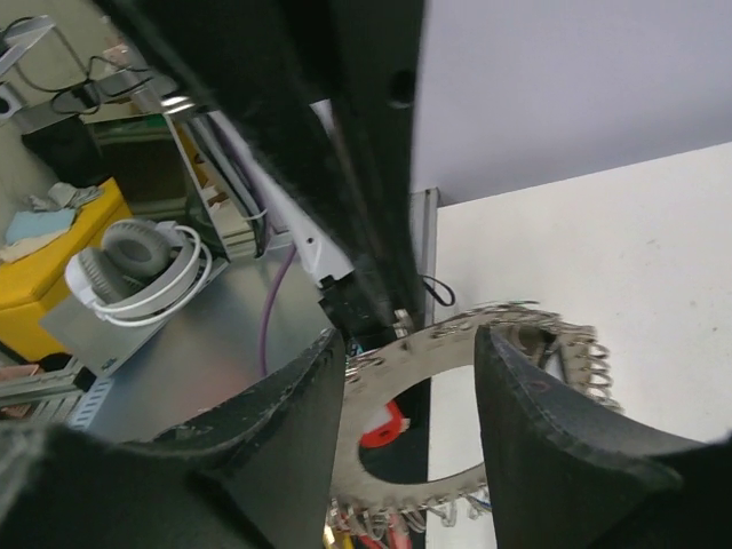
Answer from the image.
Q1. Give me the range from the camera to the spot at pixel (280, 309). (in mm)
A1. 689 mm

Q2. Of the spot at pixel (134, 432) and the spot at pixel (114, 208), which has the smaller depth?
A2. the spot at pixel (134, 432)

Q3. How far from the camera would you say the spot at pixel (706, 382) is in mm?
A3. 389 mm

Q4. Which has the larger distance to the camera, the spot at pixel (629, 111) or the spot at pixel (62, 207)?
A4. the spot at pixel (62, 207)

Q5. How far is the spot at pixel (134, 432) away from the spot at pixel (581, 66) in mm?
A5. 726 mm

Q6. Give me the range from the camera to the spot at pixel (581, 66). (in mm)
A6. 618 mm

